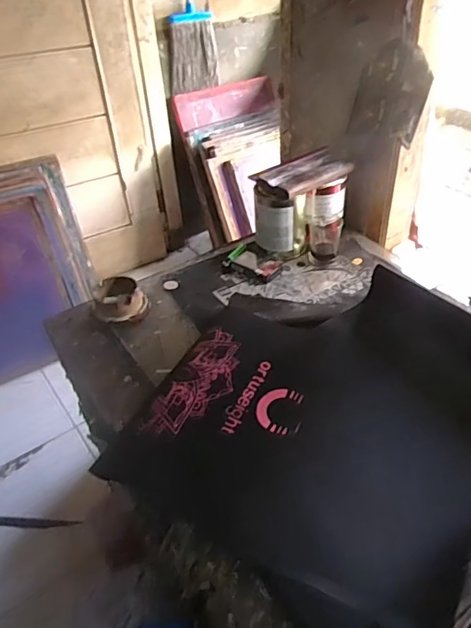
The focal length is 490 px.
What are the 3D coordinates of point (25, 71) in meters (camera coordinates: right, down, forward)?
(-0.639, -0.744, 1.553)

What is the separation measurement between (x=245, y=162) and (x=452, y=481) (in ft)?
4.58

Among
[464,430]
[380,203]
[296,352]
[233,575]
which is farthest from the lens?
[380,203]

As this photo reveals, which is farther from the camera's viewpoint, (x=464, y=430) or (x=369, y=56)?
(x=369, y=56)

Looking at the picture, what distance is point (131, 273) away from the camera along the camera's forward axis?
206.1cm

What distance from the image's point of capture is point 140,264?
6.869 feet

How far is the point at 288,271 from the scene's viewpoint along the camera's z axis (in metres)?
0.99

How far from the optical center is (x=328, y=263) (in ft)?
3.26

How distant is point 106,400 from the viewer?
0.80 meters

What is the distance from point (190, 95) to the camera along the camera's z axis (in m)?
1.92

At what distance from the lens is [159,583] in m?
1.07

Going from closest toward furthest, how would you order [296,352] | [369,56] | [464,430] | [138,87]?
1. [464,430]
2. [296,352]
3. [369,56]
4. [138,87]

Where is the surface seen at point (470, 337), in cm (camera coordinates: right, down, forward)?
(34.9, 3.4, 70.2)

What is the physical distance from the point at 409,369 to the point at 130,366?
1.477 feet

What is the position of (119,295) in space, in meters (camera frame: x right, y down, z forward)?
(-0.204, -0.034, 0.894)

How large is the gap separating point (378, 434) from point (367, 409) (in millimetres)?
39

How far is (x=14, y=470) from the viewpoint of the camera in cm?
135.9

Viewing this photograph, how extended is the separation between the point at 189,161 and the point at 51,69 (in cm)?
58.2

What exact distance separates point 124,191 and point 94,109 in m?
0.30

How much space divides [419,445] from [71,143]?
153.7 cm

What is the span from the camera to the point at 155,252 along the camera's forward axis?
210.2 centimetres

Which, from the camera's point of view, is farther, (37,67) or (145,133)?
(145,133)

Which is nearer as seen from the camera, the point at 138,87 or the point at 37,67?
the point at 37,67
